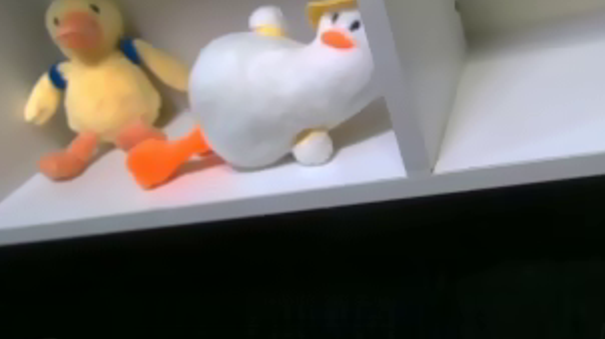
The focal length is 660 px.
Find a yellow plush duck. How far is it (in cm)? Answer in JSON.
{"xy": [115, 99], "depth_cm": 45.7}
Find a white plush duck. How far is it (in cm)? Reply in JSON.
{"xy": [279, 89], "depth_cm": 34.7}
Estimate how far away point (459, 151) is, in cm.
33.4
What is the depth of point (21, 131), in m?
0.463
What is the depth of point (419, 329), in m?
0.357
